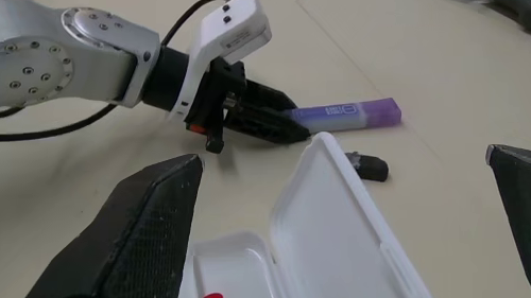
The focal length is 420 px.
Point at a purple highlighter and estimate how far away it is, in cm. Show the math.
Pixel: (377, 114)
Endpoints: (297, 122), (400, 111)
Apparent size = sqrt((400 - 297)**2 + (122 - 111)**2) = 104 px
True size ~ 9.9 cm
Depth = focal length * true size / apparent size = 420 * 9.9 / 104 = 40.0 cm
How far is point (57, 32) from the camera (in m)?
0.264
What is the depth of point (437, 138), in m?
0.386
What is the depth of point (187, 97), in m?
0.317
